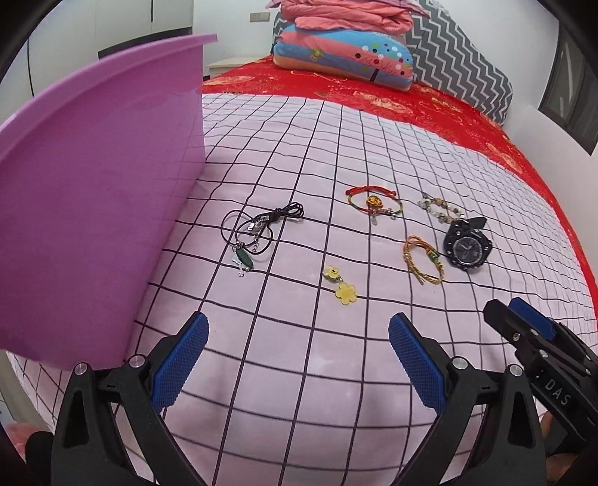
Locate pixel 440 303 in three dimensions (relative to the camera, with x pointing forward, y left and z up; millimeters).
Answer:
(202, -146, -56)

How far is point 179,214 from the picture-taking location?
23.0cm

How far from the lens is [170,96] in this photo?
5.51 inches

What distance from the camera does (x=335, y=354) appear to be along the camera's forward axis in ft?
0.546

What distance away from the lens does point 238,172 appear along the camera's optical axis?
0.920 feet

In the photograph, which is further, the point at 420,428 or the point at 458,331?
the point at 458,331

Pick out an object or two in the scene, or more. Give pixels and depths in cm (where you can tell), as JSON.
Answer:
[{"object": "black watch", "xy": [467, 249], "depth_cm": 22.0}, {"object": "black cord necklace", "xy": [258, 232]}, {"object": "striped pillow", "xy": [344, 52]}, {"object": "red sheet", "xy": [449, 108], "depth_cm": 83.8}, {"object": "purple bin", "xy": [93, 224]}, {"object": "gold braided bracelet", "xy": [424, 260]}]

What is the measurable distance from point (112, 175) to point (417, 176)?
0.401 metres

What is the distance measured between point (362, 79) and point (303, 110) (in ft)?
1.975

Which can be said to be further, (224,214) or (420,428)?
(224,214)

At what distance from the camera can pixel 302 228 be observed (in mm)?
235

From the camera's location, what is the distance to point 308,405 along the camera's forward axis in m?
0.141

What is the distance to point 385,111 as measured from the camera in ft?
1.775

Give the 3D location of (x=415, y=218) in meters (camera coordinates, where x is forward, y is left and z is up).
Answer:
(0.269, -0.150, 0.041)

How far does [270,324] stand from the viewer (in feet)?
0.573

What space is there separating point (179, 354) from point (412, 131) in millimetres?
606

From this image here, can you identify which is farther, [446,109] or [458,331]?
[446,109]

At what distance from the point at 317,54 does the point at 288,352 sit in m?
1.034
